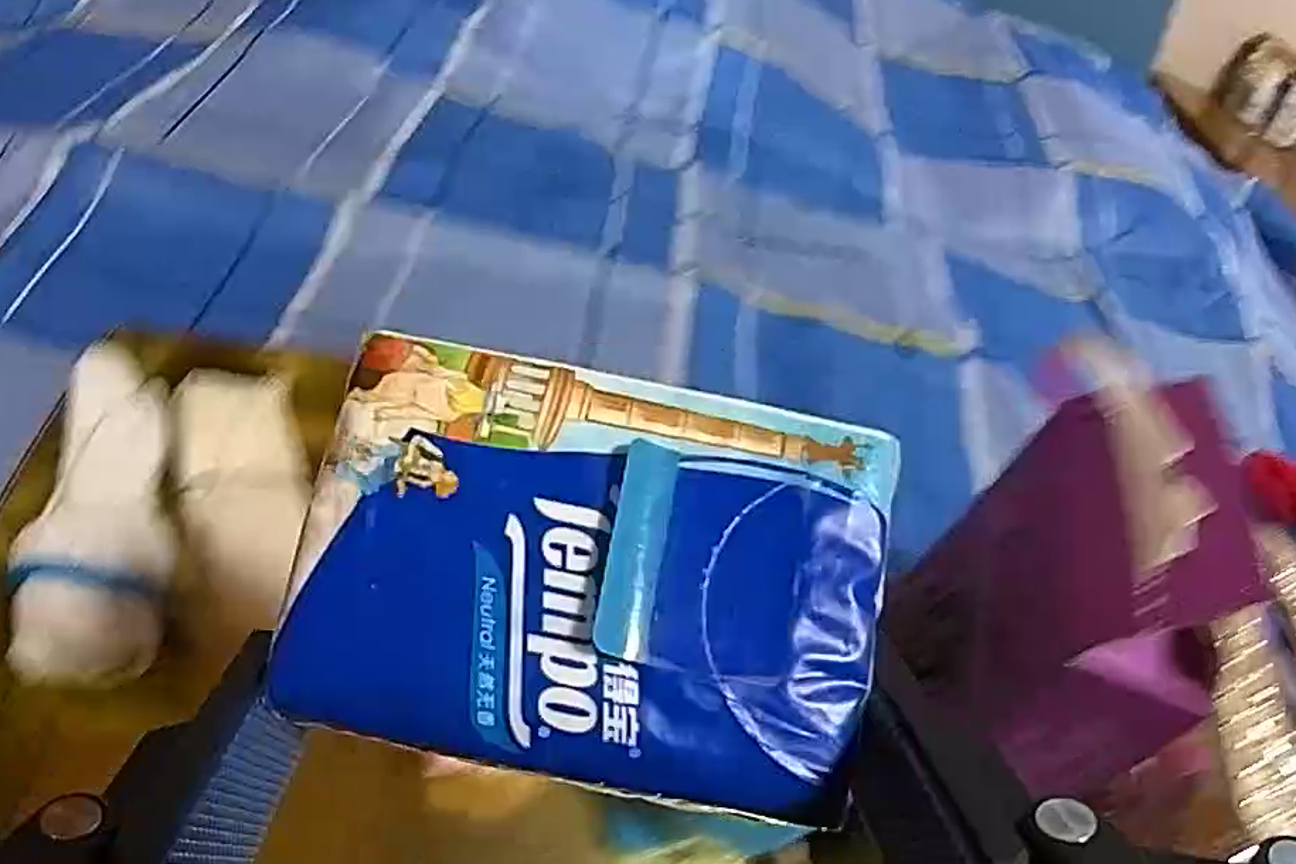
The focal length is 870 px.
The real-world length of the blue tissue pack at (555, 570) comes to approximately 67 mm.
